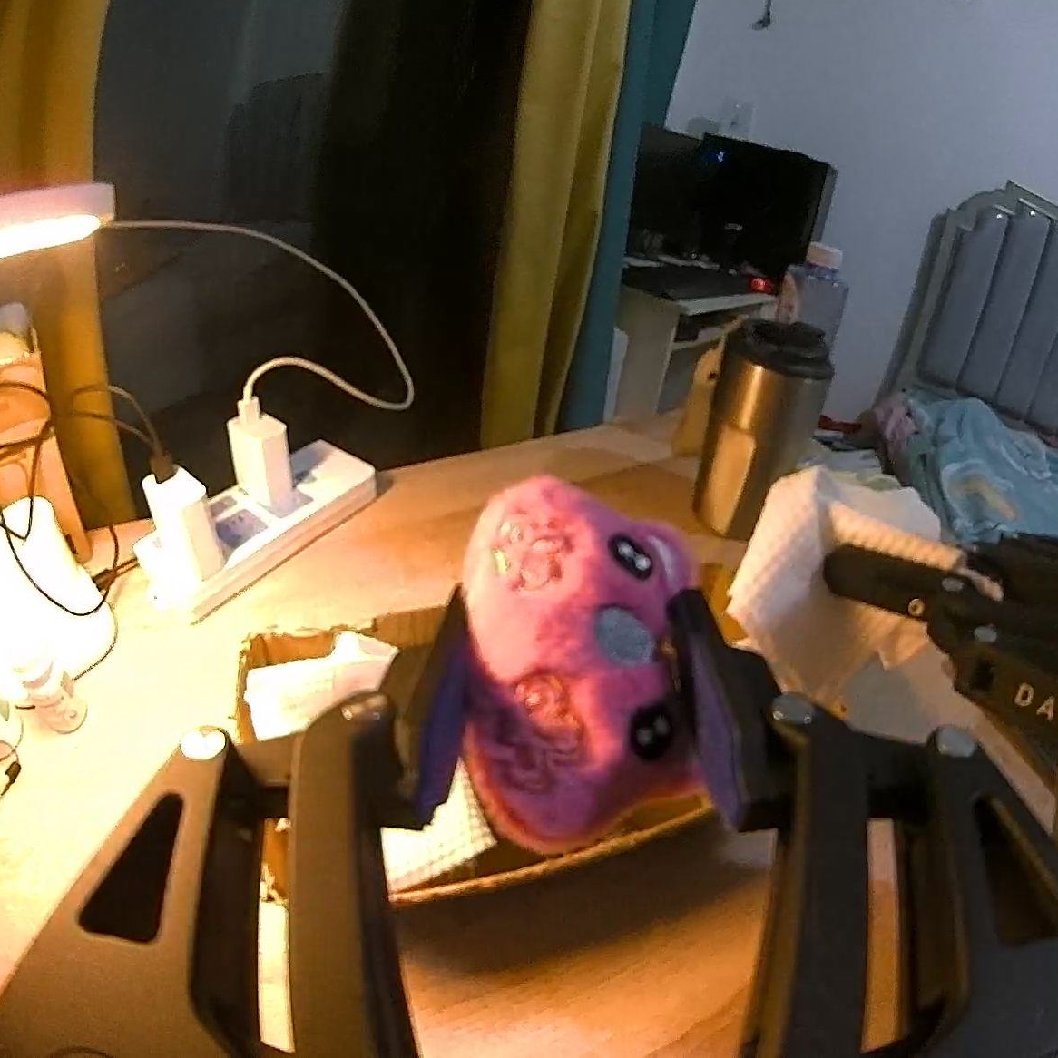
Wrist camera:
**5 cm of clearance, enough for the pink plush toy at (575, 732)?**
Yes.

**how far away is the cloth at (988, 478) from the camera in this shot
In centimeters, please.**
114.9 cm from the camera.

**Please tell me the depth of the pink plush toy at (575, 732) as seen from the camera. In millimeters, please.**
89 mm or so.

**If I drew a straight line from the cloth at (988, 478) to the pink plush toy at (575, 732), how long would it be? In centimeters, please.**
Close to 150.7 cm.

